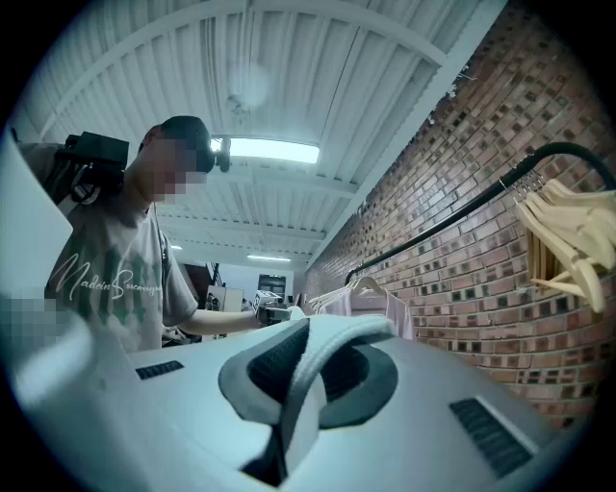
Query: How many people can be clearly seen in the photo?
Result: One person
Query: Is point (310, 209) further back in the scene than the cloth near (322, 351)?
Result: yes
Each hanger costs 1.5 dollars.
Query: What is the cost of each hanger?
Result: Each hanger costs 1.5 dollars.
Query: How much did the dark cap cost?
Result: The photo doesn't show a price, so I can't tell how much the cap cost.
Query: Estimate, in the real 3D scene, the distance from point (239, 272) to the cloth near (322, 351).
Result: Roughly 685 cm in a straight line.
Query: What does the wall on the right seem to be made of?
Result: The wall on the right seems to be made of bricks.
